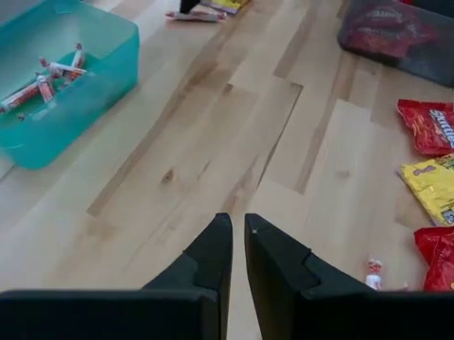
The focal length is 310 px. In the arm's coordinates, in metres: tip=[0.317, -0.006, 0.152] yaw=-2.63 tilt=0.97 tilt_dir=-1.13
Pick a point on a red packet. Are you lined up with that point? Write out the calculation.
Red packet: at (442, 138)
Spot straight below the gripper: (205, 313)
Error right in the image ≈ 0.265 m
Error up in the image ≈ 0.182 m
Image right, in the arm's axes = (cos(yaw), sin(yaw)) = (cos(-2.63), sin(-2.63)) = (-0.872, -0.490)
Image up, in the arm's axes = (-sin(yaw), cos(yaw)) = (0.490, -0.872)
Move = error right × image right + error up × image up = 0.265 × (-0.872, -0.490) + 0.182 × (0.490, -0.872) = (-0.142, -0.289) m
Target = tip + move = (0.317, -0.006) + (-0.142, -0.289) = (0.175, -0.295) m
Distance to move = √((-0.142)² + (-0.289)²) = 0.322 m
Lined up (within 0.02 m)? 0.322 ≥ 0.02, so no
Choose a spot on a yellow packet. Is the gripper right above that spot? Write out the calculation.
Yellow packet: at (445, 187)
Spot straight below the gripper: (205, 313)
Error right in the image ≈ 0.233 m
Error up in the image ≈ 0.112 m
Image right, in the arm's axes = (cos(yaw), sin(yaw)) = (cos(-2.63), sin(-2.63)) = (-0.872, -0.490)
Image up, in the arm's axes = (-sin(yaw), cos(yaw)) = (0.490, -0.872)
Move = error right × image right + error up × image up = 0.233 × (-0.872, -0.490) + 0.112 × (0.490, -0.872) = (-0.148, -0.212) m
Target = tip + move = (0.317, -0.006) + (-0.148, -0.212) = (0.169, -0.218) m
Distance to move = √((-0.148)² + (-0.212)²) = 0.259 m
Lined up (within 0.02 m)? 0.259 ≥ 0.02, so no
